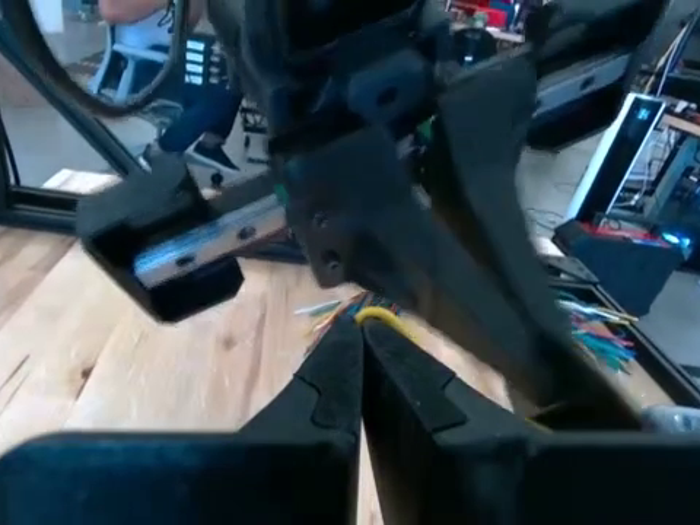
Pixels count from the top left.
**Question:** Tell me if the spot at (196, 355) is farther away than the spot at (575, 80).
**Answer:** yes

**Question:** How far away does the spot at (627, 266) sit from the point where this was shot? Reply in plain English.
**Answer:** It's about 77.1 in away.

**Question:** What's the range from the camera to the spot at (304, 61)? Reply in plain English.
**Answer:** It's roughly 4.8 in from the lens.

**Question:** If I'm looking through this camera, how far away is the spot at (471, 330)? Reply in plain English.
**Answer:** I'd say 4.2 in.

